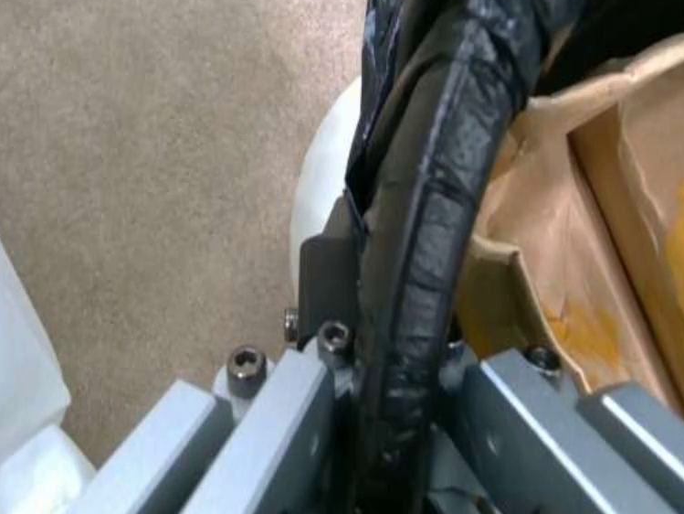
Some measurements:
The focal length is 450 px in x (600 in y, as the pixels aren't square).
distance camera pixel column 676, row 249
approximately 4.7 inches
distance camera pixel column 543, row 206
approximately 5.6 inches
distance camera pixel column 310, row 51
approximately 25.0 inches
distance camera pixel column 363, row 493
approximately 3.2 inches
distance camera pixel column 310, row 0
approximately 26.5 inches
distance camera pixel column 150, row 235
approximately 17.7 inches
